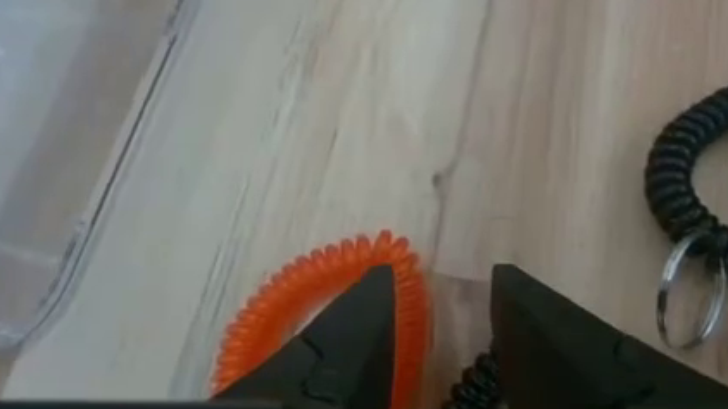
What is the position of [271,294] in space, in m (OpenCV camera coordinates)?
(-0.022, 0.021, 0.134)

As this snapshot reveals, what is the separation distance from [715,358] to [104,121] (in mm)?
170

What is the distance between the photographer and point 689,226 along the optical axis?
0.12 m

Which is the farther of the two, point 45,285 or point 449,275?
point 45,285

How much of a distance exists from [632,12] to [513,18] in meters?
0.03

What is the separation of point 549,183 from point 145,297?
105mm

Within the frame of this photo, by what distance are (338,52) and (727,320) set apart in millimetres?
118

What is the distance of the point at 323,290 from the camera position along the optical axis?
0.13m

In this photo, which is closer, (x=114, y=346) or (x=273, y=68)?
(x=114, y=346)

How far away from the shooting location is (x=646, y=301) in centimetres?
11.9

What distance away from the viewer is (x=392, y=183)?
0.14 m

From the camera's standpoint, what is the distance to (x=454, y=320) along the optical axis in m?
0.13

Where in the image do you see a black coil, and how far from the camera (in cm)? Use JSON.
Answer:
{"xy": [464, 404], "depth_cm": 11.6}

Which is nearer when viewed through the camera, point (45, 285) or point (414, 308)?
point (414, 308)

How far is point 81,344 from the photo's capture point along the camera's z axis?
0.475 feet

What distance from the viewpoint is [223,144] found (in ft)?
0.52

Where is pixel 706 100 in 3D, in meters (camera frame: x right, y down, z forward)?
(0.080, -0.024, 0.125)

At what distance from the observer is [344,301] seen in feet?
0.29
